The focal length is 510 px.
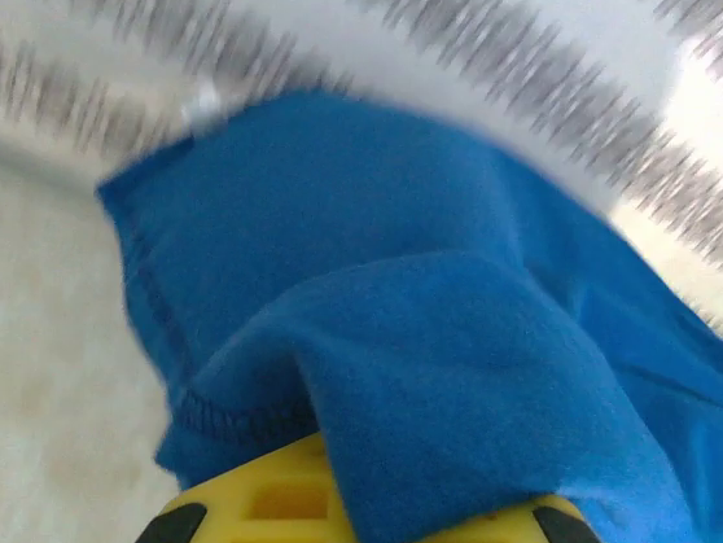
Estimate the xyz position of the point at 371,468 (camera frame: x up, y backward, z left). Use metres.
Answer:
(-0.026, -0.069, -0.001)

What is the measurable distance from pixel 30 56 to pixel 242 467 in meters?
0.50

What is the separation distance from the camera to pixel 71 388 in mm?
403

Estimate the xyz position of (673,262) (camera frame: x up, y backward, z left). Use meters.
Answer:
(0.012, -0.641, -0.397)

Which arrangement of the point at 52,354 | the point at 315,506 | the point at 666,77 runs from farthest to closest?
the point at 666,77
the point at 52,354
the point at 315,506

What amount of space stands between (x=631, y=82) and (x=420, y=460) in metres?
0.50

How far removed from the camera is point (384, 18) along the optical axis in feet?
1.37

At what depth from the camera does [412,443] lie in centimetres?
7.1

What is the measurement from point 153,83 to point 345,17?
0.18 meters

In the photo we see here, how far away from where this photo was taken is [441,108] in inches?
18.91

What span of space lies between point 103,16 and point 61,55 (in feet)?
0.19

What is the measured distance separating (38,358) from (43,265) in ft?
0.29

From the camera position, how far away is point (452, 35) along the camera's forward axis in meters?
0.43

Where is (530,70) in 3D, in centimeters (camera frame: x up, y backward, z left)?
(18.1, -45.4, -15.3)

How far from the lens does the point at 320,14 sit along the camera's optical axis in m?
0.41

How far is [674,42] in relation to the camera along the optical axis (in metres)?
0.44

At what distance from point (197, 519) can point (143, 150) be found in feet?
1.68

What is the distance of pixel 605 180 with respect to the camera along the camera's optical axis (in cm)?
54.6

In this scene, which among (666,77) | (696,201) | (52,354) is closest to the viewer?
(52,354)

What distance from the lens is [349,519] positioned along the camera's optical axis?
2.42 inches

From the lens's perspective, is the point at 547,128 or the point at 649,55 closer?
the point at 649,55

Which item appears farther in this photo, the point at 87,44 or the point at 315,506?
the point at 87,44

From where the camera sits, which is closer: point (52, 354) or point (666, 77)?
point (52, 354)
